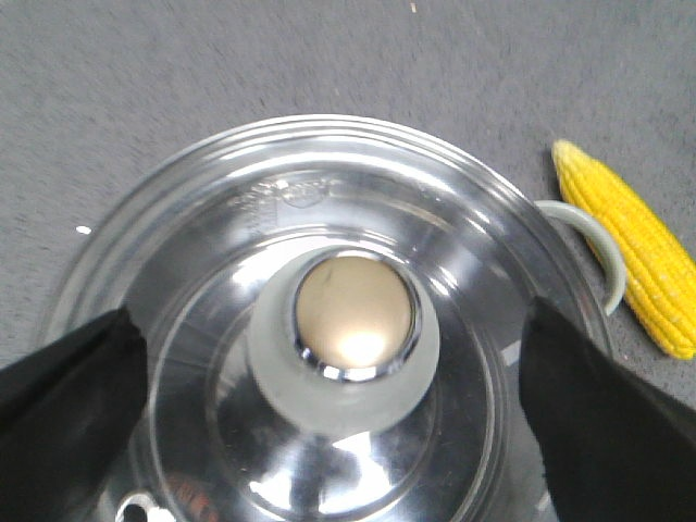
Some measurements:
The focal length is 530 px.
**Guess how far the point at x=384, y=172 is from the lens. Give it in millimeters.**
about 281 millimeters

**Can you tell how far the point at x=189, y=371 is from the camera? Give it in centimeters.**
about 27.9 centimeters

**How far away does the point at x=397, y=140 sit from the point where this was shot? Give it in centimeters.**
about 27.4 centimeters

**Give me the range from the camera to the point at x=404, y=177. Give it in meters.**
about 0.281 meters

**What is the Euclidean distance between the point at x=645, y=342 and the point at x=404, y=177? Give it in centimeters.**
about 24.4 centimeters

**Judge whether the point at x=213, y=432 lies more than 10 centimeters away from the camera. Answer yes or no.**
yes

